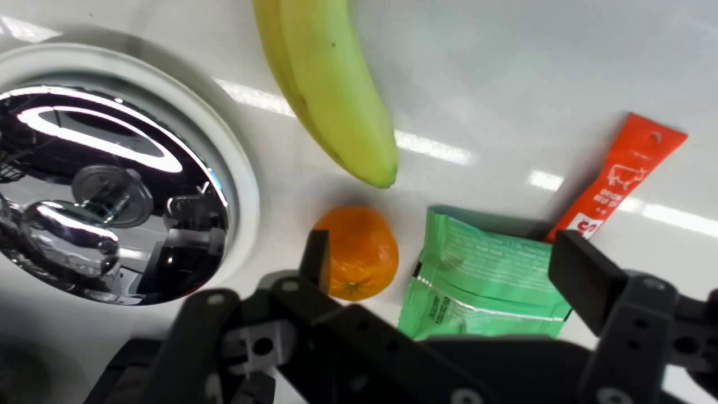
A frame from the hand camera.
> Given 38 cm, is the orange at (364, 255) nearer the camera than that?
Yes.
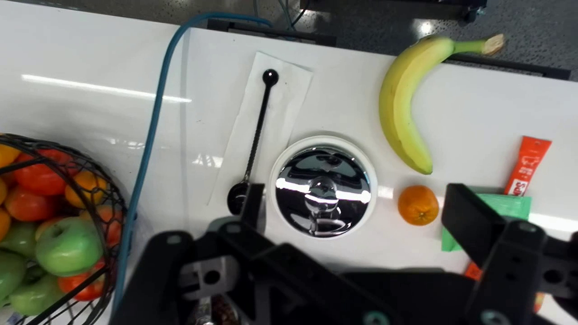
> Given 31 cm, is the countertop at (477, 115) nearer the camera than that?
No.
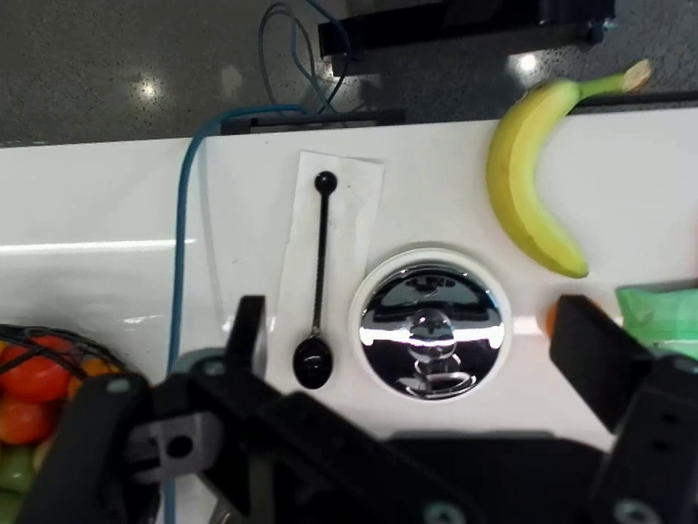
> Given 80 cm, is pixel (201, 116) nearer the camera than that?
No.
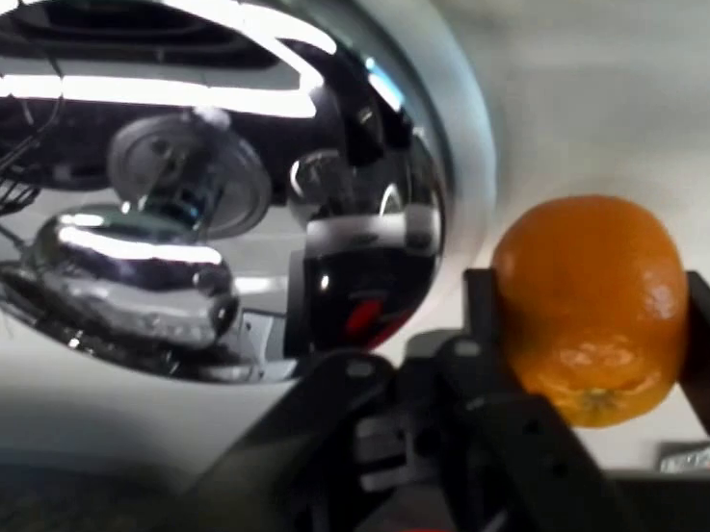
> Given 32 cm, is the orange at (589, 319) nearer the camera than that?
Yes.
